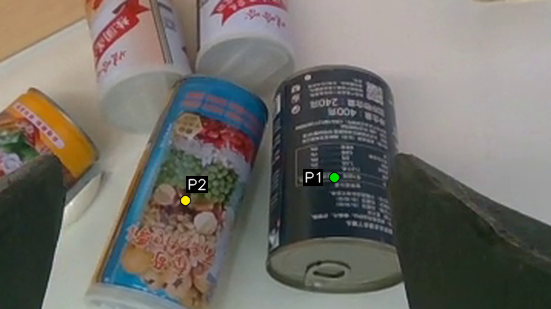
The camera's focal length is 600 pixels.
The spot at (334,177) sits 162 millimetres from the gripper's fingertips.
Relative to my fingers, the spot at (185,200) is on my left.
